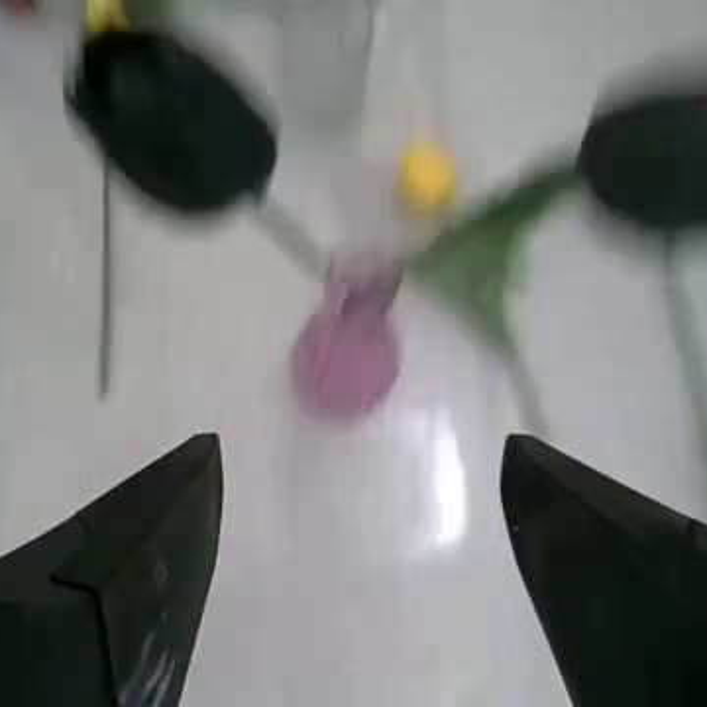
the leaf at (470,268) L/R ... Right
the leaf at (470,268) depth ... 43.7 centimetres
